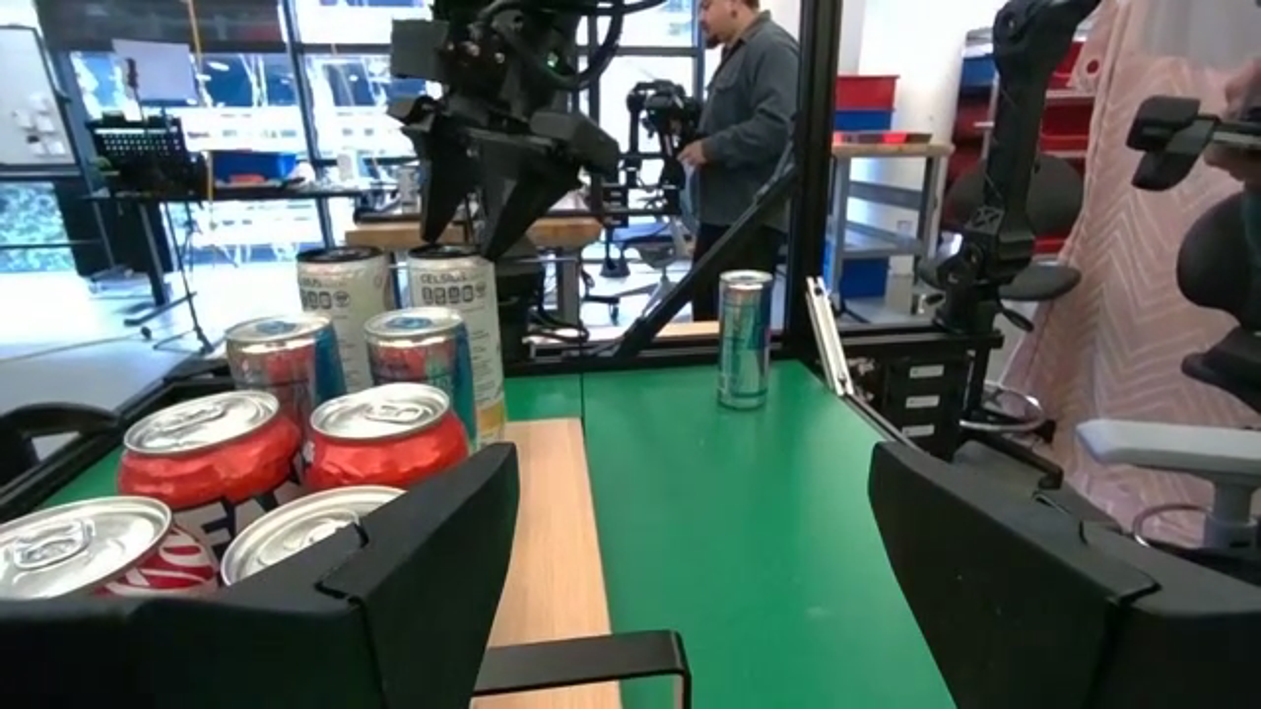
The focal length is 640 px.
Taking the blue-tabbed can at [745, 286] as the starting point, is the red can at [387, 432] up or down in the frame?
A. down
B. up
A
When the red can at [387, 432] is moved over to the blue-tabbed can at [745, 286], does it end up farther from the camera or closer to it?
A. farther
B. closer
A
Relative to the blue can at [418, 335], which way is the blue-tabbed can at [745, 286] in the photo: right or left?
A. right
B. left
A
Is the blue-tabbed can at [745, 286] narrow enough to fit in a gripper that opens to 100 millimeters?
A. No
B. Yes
B
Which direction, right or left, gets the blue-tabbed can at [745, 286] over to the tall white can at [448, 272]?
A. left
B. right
A
